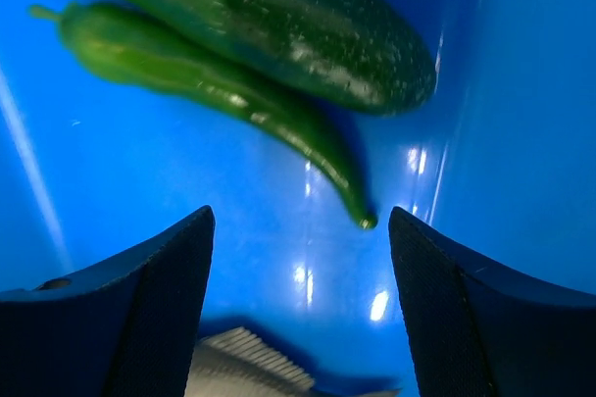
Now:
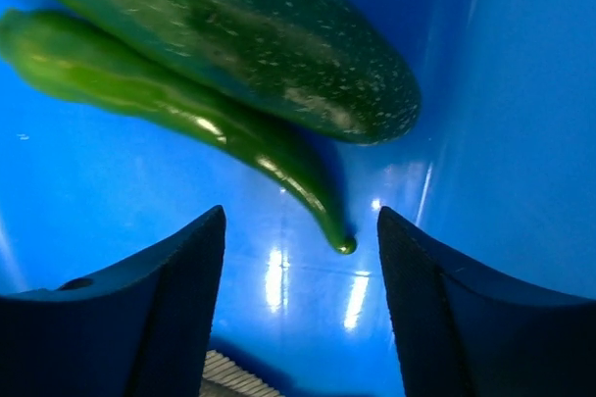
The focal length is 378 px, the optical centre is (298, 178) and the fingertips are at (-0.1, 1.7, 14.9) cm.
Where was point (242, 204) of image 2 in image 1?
[270, 182]
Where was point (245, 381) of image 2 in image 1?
[271, 358]
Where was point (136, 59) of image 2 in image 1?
[178, 42]
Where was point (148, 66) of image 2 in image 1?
[188, 48]
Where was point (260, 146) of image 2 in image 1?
[287, 121]
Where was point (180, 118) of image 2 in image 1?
[216, 95]
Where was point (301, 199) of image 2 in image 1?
[325, 174]
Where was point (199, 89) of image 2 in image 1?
[233, 67]
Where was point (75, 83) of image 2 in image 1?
[126, 66]
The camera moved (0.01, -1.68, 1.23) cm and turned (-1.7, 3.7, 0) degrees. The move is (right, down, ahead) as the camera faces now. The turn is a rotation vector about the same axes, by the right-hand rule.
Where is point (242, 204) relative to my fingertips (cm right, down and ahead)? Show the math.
Match in image 1: (270, 182)
Lens distortion: small
Without the rotation = (270, 182) rotated by (1.7, -3.7, 0) degrees = (245, 171)
Shift in y = 171 - 204 = -33 px
Pixels from centre = 171 - 178 = -7 px
Depth = (focal length * move down - pixels from centre * move ahead) / shift = (378 * (-1.68) - (-7) * 1.23) / (-33) = (-635.04 - (-8.61)) / (-33) = -626.43 / (-33) = 19.0 cm
Right of the camera = (x - centre x) * depth / focal length = (242 - 298) * 19.0 / 378 = -2.8 cm
Down from the camera = (y - centre y) * depth / focal length = (204 - 178) * 19.0 / 378 = 1.3 cm
Offset = (right, down, depth) - fingertips = (-2.8, 1.3, 19.0) - (-0.1, 1.7, 14.9) = (-2.7, -0.4, 4.1) cm
Between the fingers? no
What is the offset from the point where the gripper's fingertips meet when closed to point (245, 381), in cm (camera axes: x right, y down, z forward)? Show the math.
Match in image 1: (271, 358)
Lens distortion: small
Without the rotation = (271, 358) rotated by (1.7, -3.7, 0) degrees = (247, 346)
Shift in y = 346 - 381 = -35 px
Pixels from centre = 346 - 178 = 168 px
Depth = (focal length * move down - pixels from centre * move ahead) / shift = (378 * (-1.68) - 168 * 1.23) / (-35) = (-635.04 - 206.64) / (-35) = -841.68 / (-35) = 24.0 cm
Right of the camera: about -3.4 cm
Down from the camera: about 13.1 cm
Offset = (right, down, depth) - fingertips = (-3.4, 13.1, 24.0) - (-0.1, 1.7, 14.9) = (-3.3, 11.4, 9.1) cm
Between the fingers? no
